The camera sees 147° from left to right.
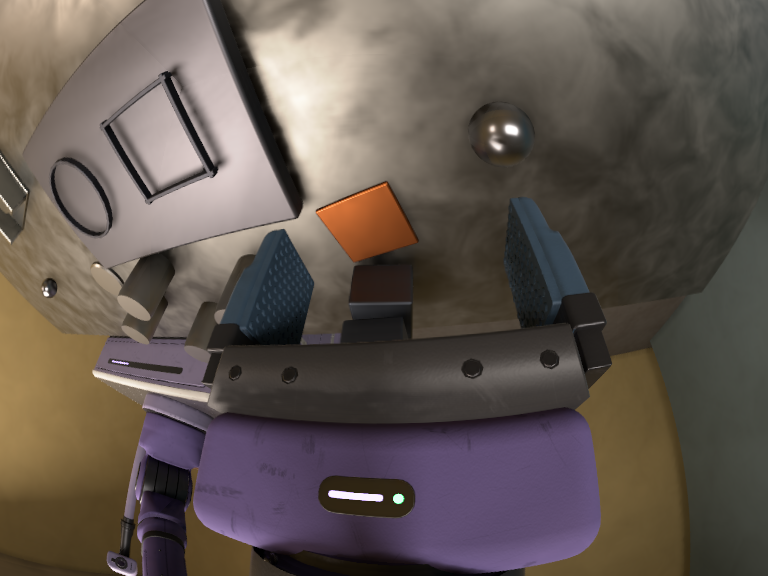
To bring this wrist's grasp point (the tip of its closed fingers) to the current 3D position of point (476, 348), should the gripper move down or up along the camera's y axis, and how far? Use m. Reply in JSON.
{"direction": "down", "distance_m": 0.033}

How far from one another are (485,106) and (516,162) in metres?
0.041

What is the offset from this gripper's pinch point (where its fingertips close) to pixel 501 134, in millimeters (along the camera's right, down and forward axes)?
(62, -70, 19)

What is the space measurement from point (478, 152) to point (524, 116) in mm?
39

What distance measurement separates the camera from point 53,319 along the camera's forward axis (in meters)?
0.538

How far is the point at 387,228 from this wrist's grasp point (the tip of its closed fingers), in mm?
133

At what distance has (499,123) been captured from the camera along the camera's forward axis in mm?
147

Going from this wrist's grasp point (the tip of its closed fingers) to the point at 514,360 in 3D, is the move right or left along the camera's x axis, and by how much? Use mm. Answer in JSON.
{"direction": "right", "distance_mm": 22}

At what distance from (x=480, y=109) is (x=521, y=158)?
0.040 m

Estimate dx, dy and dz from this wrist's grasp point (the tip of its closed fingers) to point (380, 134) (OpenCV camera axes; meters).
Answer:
(-0.009, -0.091, 0.066)

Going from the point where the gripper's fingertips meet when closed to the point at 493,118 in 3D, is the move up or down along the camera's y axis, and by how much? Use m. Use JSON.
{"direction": "up", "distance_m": 0.081}

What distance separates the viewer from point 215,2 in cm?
10.3

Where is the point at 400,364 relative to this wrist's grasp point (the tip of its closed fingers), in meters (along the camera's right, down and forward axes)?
(-0.003, 0.036, -0.065)

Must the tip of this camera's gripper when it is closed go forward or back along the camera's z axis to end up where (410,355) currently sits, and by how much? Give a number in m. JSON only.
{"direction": "back", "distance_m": 0.064}

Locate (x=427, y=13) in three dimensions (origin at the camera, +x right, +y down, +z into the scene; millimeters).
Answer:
(26, -167, 126)

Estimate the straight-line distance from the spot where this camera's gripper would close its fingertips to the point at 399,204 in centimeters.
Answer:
12.1

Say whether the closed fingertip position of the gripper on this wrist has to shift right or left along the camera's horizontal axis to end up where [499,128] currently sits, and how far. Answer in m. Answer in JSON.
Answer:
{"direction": "right", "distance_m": 0.061}

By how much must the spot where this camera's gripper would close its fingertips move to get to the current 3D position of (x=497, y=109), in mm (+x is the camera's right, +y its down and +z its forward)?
(61, -87, 18)

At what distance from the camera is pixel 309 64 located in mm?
154

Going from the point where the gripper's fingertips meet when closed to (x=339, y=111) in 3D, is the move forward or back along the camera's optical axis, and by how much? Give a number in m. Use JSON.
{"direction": "forward", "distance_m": 0.053}
